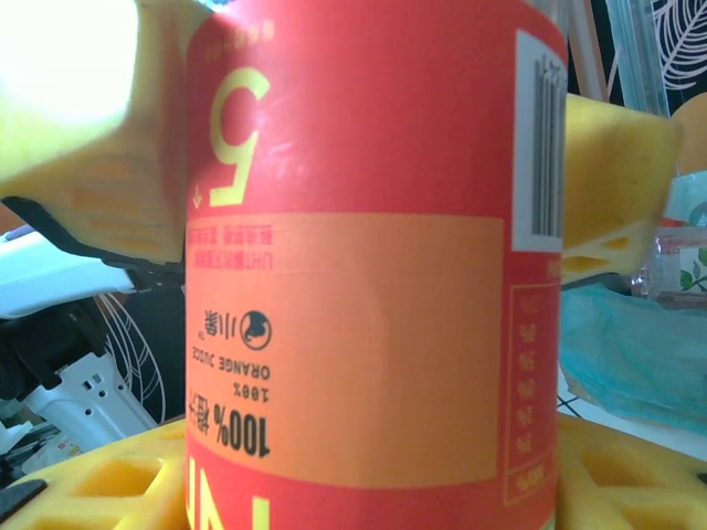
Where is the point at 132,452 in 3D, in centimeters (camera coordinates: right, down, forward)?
(-3.6, 3.0, 7.1)

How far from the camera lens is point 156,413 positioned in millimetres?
695

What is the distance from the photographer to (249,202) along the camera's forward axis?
0.175ft

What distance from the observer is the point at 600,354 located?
0.26 metres

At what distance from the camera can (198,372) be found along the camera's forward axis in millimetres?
61

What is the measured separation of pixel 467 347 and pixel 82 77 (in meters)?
0.05

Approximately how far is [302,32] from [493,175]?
2.8 cm

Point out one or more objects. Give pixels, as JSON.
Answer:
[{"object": "clear bottle", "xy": [674, 255]}]

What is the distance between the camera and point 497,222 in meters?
0.05

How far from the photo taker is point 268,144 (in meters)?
0.05

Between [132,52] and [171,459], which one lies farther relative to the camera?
[171,459]

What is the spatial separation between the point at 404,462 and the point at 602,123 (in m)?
0.07

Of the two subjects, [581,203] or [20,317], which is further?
[20,317]

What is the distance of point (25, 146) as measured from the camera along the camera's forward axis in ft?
0.18

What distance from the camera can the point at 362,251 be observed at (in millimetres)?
50

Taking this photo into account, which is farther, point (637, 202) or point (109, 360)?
point (109, 360)

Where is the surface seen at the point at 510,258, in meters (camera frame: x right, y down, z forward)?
(0.019, -0.001, 0.053)

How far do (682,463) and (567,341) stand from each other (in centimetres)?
24.0
